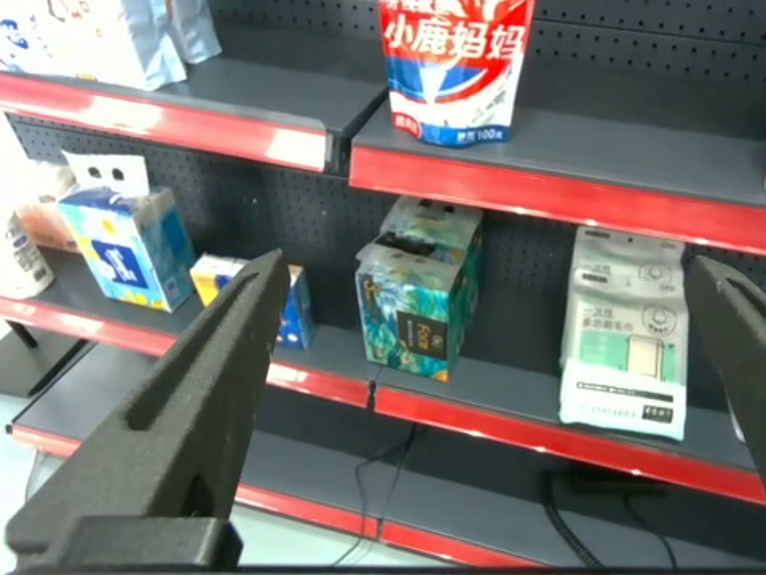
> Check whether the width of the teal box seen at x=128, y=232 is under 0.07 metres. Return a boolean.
False
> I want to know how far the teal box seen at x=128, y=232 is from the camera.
74.9 centimetres
